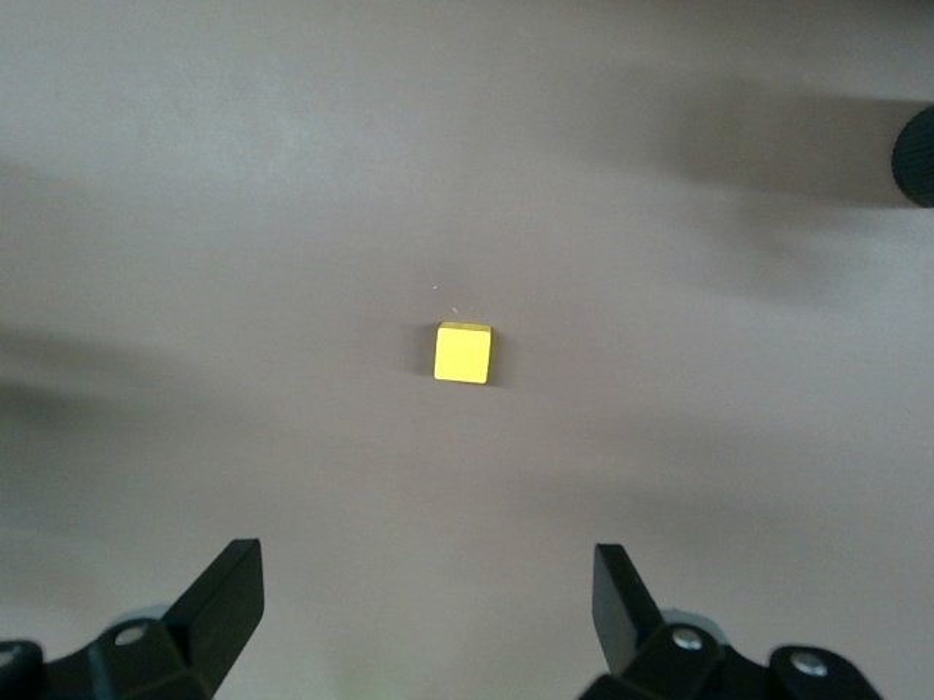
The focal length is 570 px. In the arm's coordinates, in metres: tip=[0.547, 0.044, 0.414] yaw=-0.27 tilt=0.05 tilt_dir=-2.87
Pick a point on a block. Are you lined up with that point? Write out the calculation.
Block: at (463, 355)
Where the gripper would land: (473, 359)
Offset right in the image ≈ -0.009 m
Offset up in the image ≈ 0.004 m
Image right, in the arm's axes = (cos(yaw), sin(yaw)) = (cos(-0.27), sin(-0.27)) = (0.964, -0.267)
Image up, in the arm's axes = (-sin(yaw), cos(yaw)) = (0.267, 0.964)
Move = offset right × image right + offset up × image up = -0.009 × (0.964, -0.267) + 0.004 × (0.267, 0.964) = (-0.008, 0.006) m
Goal = tip + move = (0.547, 0.044) + (-0.008, 0.006) = (0.539, 0.050) m
Distance to move = √((-0.008)² + 0.006²) = 0.010 m
Lined up (within 0.02 m)? 0.010 < 0.02, so yes
